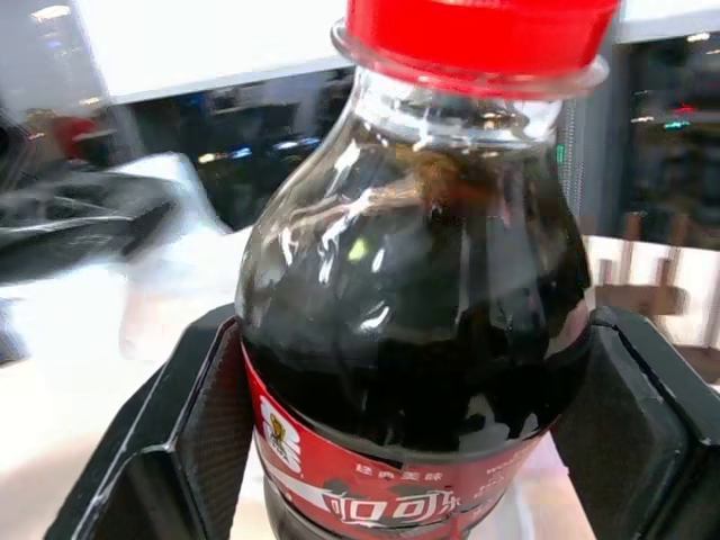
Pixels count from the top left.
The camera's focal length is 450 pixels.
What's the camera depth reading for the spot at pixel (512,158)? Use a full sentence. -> The distance between the camera and the spot at pixel (512,158) comes out to 62 millimetres.
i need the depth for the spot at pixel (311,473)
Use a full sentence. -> The camera is separated from the spot at pixel (311,473) by 69 millimetres.
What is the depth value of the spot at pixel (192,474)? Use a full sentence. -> Measured from the camera, the spot at pixel (192,474) is 61 millimetres away.
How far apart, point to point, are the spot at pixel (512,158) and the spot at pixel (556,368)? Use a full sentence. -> The real-world distance between the spot at pixel (512,158) and the spot at pixel (556,368) is approximately 32 millimetres.
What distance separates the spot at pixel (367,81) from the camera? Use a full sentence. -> The camera is separated from the spot at pixel (367,81) by 61 millimetres.
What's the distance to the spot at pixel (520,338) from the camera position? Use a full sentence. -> In this image, the depth of the spot at pixel (520,338) is roughly 62 millimetres.
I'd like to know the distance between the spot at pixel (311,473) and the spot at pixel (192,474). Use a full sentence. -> The spot at pixel (311,473) and the spot at pixel (192,474) sit about 18 millimetres from each other.
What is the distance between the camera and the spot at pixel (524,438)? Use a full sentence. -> The distance between the camera and the spot at pixel (524,438) comes out to 67 millimetres.
